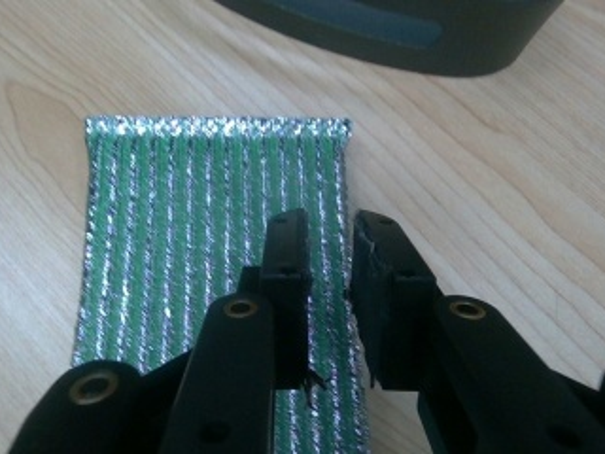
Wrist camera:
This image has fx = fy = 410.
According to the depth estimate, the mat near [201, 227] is 13 centimetres from the camera.
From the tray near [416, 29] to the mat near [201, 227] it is 11 centimetres.
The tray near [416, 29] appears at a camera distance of 16 centimetres.
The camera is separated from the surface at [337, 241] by 14 centimetres.
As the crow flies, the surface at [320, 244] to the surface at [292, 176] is 3 centimetres.
